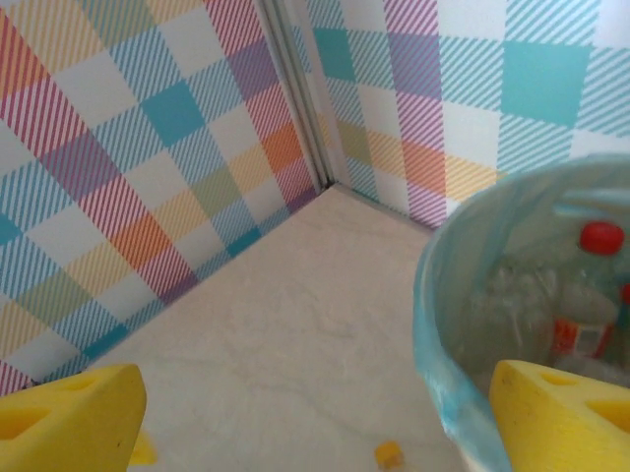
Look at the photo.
Input: I need to know if point x=18, y=380 is closer than 1400 mm to the camera.
Output: yep
Input: ok so point x=92, y=375 and point x=361, y=147, which one is further away from the camera in this shot
Output: That's point x=361, y=147.
Input: Am I right that point x=291, y=17 is closer to the camera than point x=577, y=327, or not?
Output: nope
Input: Need the closer of point x=380, y=199 and point x=571, y=363 to the camera.
Output: It's point x=571, y=363.
Input: How much distance lies between point x=291, y=17 and point x=571, y=363, point to point?
Output: Looks like 670 mm.
